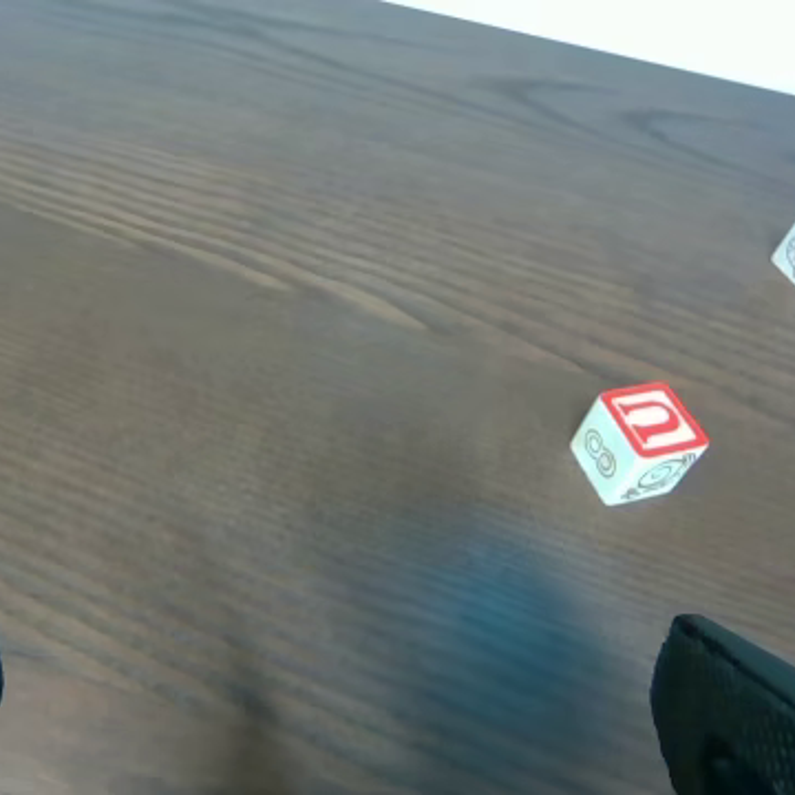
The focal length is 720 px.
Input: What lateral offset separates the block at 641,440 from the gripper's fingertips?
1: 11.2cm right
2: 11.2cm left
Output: 1: 11.2cm right
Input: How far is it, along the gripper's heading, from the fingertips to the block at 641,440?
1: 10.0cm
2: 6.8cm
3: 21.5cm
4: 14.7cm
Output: 4: 14.7cm
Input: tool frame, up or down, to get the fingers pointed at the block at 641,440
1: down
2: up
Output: 1: down
